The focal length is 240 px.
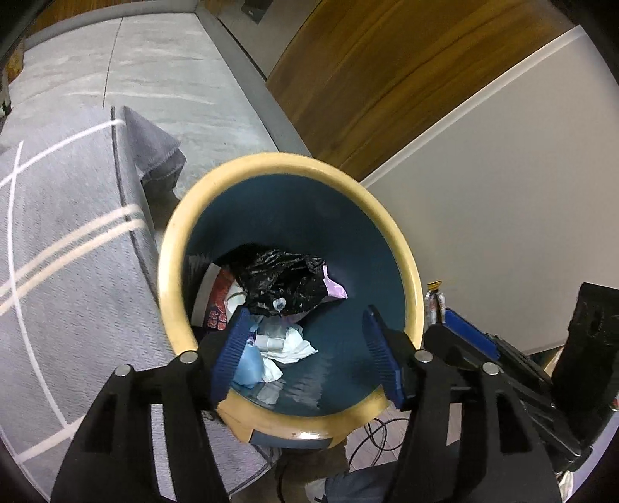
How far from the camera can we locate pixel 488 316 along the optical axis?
0.225 m

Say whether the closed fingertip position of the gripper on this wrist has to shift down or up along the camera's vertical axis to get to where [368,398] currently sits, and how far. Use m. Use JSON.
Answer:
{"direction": "down", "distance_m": 0.091}

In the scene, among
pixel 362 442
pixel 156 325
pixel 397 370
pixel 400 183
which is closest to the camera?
pixel 397 370

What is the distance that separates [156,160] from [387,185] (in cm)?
31.0

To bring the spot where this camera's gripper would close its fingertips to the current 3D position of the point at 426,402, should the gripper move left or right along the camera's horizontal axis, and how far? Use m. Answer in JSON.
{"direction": "right", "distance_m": 0.036}

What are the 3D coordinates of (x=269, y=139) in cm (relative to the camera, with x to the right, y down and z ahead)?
(-10.2, -31.5, 59.3)

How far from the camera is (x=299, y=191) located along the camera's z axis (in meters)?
0.257

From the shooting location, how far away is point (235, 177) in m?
0.188

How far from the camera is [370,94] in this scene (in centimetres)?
34.5

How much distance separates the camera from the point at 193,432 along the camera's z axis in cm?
4.3

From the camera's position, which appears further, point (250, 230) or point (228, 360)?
point (250, 230)

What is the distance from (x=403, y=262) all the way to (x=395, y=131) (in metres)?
0.235

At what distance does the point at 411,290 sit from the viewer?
0.823 feet

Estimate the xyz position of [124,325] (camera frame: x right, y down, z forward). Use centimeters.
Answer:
(-12.9, 5.1, 12.7)

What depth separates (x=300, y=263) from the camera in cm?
31.2

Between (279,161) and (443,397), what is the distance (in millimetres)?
220

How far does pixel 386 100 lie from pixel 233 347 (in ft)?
1.376

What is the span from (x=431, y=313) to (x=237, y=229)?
0.754ft

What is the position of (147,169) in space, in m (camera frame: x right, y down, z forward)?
(-0.217, -0.116, 0.259)

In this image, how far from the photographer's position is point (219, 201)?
188mm

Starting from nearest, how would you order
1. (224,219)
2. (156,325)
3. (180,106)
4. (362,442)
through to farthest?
1. (156,325)
2. (224,219)
3. (362,442)
4. (180,106)

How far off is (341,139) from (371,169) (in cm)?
9.0

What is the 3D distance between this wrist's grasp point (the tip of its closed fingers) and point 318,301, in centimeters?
19.3

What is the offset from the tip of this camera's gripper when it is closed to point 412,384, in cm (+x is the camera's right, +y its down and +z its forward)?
(3.6, 0.9, -6.5)

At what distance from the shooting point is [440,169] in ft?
0.732

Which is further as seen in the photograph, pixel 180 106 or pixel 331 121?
pixel 180 106
